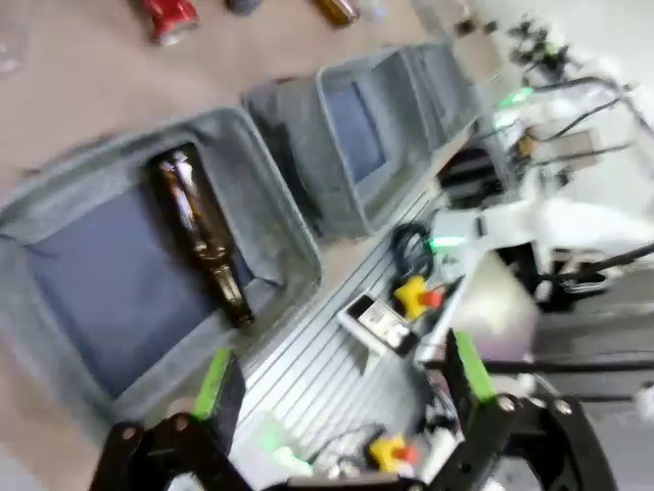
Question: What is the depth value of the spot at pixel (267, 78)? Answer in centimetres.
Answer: 47.4 cm.

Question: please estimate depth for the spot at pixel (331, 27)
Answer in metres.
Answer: 0.601 m.

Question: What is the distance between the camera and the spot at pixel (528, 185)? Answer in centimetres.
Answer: 198.9 cm.

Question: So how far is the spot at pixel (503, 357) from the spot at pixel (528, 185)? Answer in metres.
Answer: 1.372 m.

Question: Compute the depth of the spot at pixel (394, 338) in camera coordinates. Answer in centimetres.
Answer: 69.3 cm.

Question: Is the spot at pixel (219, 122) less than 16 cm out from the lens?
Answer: No.

